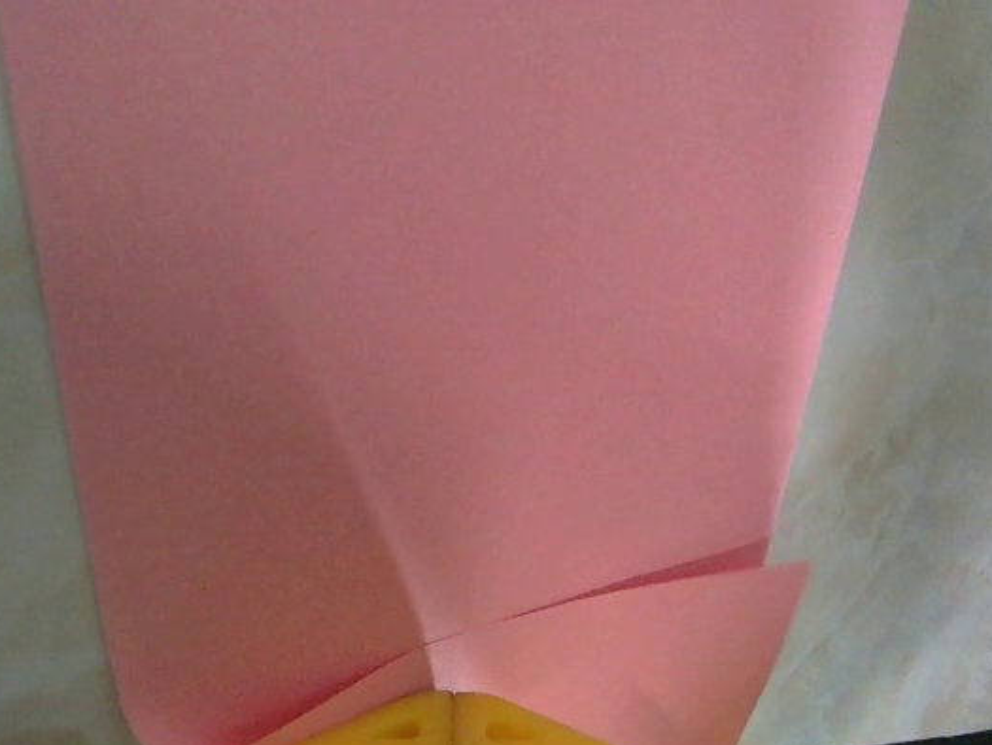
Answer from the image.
To bring the fingertips to the pink sheet seen at [439, 297], the gripper must move zero centimetres left, five centimetres up and one centimetre forward.
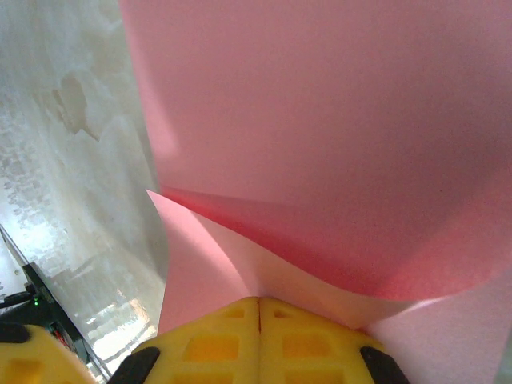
To bring the fingertips to the paper seen at [338, 131], the gripper must move one centimetre right, six centimetres up and one centimetre back.
